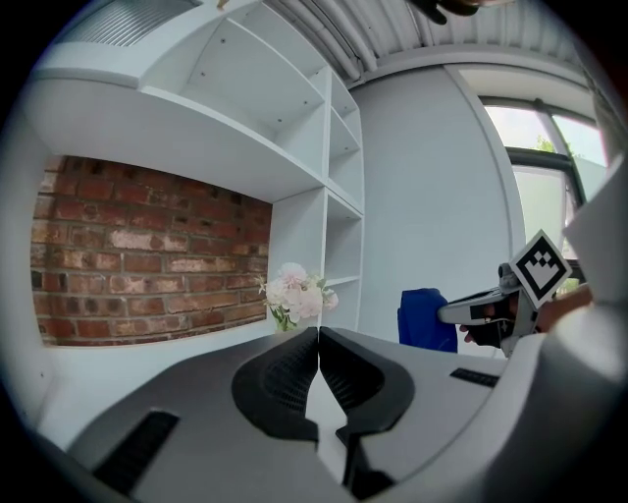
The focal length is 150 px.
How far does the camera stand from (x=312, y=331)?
10.1 centimetres

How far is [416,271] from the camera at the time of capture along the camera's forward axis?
688mm

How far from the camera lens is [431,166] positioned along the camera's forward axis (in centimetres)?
64.2

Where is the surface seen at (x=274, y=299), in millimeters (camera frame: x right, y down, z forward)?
(-75, 83, 253)

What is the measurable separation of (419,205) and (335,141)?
0.545m

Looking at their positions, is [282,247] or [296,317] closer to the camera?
[296,317]

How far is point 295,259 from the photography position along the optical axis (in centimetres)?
41.2

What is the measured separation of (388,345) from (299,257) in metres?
0.343

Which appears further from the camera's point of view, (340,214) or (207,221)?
(340,214)

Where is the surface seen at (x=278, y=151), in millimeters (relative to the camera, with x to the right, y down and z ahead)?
(-70, -187, 240)

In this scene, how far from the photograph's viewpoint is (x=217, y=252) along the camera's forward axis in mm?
430

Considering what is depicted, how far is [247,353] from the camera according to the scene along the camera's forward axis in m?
0.066

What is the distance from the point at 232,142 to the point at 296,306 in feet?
1.001

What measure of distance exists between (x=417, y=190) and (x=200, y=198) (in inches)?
38.91

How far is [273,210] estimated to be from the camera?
492 millimetres

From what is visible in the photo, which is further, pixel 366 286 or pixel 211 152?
pixel 366 286

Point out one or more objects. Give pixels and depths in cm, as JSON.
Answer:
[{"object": "cloth", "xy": [428, 319], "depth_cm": 19.2}]

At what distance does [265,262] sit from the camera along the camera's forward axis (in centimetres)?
58.4
